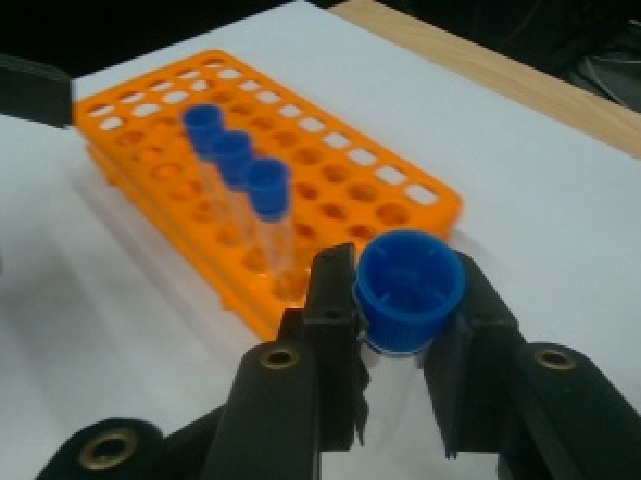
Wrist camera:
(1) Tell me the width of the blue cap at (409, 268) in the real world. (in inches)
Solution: around 0.7 inches
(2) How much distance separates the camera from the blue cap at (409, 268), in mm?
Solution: around 87 millimetres
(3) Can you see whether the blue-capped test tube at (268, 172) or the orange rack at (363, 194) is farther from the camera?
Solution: the orange rack
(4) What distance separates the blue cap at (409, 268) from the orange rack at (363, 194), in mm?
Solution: around 178 millimetres
